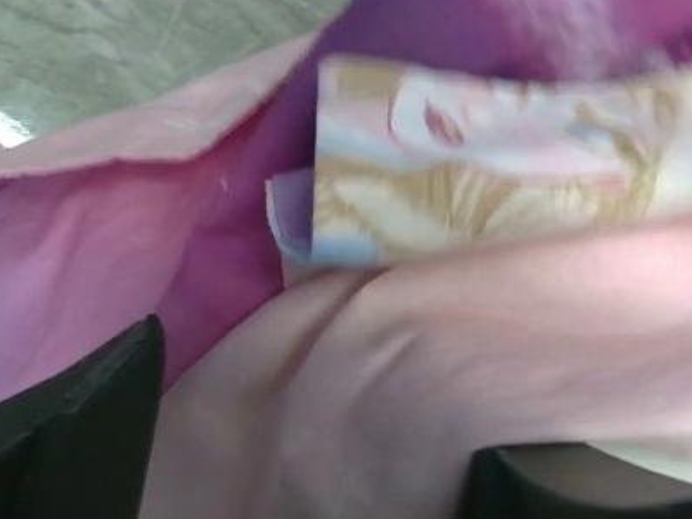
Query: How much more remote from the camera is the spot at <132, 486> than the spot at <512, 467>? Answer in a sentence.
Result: The spot at <132, 486> is more remote from the camera than the spot at <512, 467> by 47 millimeters.
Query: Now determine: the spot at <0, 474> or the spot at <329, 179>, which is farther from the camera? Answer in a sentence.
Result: In this photo, of the spot at <0, 474> and the spot at <329, 179>, the more distant one is the spot at <329, 179>.
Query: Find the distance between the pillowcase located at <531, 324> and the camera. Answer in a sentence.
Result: From where the picture was taken, the pillowcase located at <531, 324> is about 115 millimeters away.
